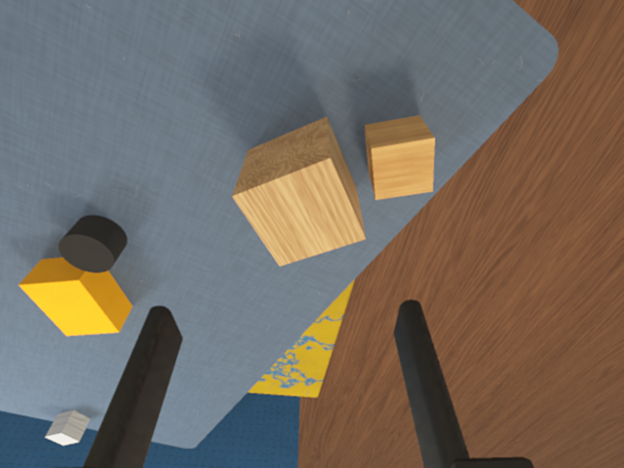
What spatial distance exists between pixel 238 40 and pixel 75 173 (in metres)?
0.150

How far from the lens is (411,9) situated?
18.0 centimetres

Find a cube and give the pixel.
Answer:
[300, 194]

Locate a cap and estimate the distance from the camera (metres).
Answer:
(93,244), 0.251 metres

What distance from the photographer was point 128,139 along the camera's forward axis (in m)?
0.226

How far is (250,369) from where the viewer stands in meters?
0.402

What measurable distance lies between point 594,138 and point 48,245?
1250 millimetres

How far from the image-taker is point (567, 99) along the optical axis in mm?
901

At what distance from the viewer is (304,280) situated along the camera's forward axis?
30.8 centimetres

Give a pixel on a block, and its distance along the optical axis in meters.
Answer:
(77, 297), 0.279 meters

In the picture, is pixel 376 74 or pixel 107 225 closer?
pixel 376 74

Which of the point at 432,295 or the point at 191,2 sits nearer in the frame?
the point at 191,2

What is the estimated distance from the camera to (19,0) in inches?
7.02

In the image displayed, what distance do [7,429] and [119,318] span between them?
60.0 cm

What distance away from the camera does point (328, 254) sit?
0.289 m

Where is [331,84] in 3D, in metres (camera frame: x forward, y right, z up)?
(0.203, 0.012, 0.088)

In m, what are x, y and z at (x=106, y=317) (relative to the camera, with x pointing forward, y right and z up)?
(0.295, -0.175, -0.071)

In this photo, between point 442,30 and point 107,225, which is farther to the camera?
point 107,225

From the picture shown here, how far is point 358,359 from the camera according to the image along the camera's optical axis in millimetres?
1678

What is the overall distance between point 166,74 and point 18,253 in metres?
0.214
